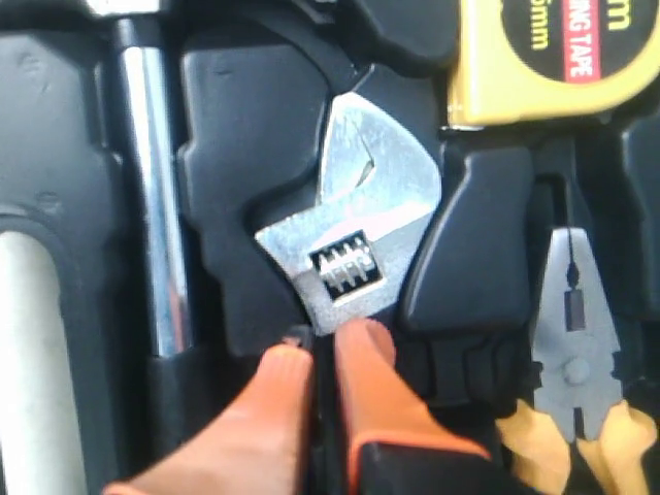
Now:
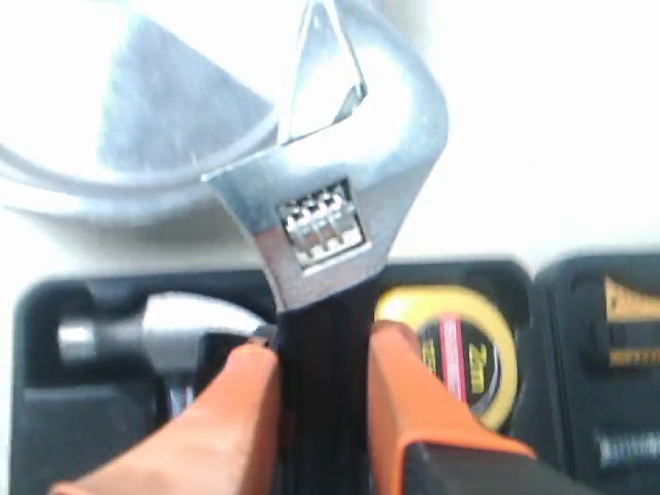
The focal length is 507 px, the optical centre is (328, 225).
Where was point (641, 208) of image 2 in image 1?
out of view
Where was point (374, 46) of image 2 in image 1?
moved
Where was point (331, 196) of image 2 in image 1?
moved
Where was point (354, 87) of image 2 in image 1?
moved
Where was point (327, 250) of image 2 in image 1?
moved
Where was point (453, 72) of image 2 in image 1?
out of view
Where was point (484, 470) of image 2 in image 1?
on the gripper
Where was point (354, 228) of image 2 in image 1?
moved
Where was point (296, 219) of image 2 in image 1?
moved
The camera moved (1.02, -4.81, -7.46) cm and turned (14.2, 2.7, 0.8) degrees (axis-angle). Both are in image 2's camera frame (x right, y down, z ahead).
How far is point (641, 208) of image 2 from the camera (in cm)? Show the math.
Match in image 1: out of view, so can't triangulate
Depth ≈ 26.4 cm
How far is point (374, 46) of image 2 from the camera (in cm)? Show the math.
Match in image 1: it moved, so can't triangulate
Depth ≈ 8.9 cm
